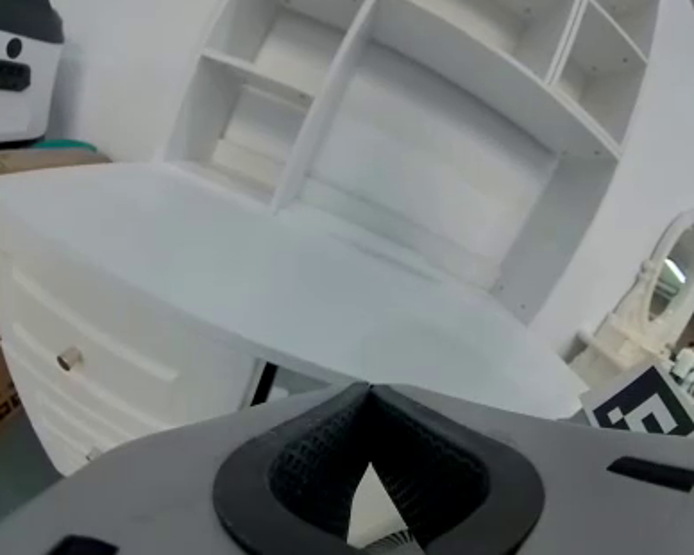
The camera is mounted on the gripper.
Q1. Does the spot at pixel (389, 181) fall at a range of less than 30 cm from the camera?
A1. no

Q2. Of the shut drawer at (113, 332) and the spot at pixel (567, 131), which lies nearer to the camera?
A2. the shut drawer at (113, 332)

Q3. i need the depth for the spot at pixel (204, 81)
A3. about 45.4 cm

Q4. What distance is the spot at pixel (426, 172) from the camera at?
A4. about 70.7 cm

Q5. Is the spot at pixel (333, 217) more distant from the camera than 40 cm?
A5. yes

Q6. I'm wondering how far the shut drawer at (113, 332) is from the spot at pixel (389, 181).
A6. about 68.8 cm

